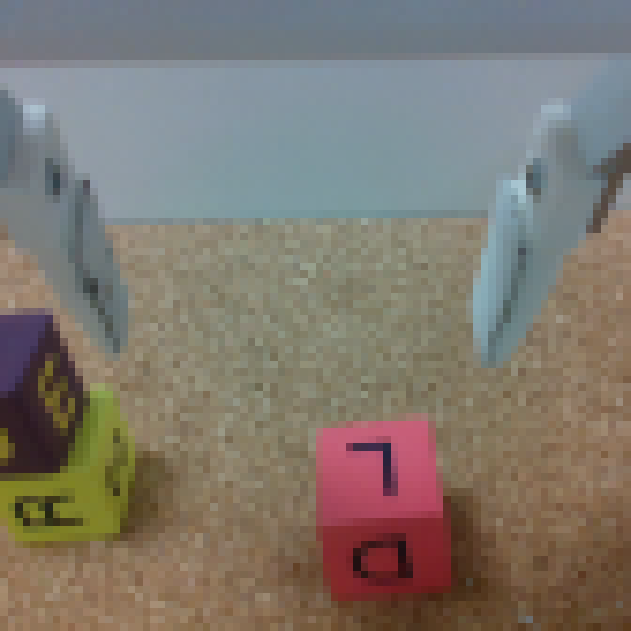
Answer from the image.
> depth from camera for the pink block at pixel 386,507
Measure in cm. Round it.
21 centimeters
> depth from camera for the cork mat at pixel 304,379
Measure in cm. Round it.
29 centimeters
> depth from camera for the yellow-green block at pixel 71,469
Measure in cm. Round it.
23 centimeters
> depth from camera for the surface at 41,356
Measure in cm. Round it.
22 centimeters
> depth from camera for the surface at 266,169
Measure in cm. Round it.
38 centimeters
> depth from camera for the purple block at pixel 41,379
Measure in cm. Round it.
22 centimeters
